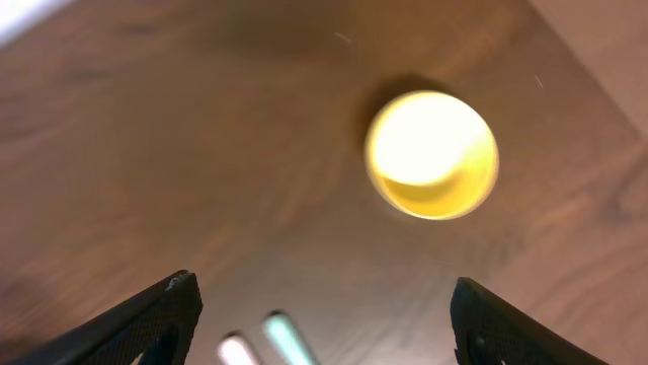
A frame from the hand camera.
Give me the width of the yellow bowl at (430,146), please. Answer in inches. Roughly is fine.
5 in

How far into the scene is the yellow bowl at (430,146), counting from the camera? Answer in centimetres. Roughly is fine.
I'd say 36 cm.

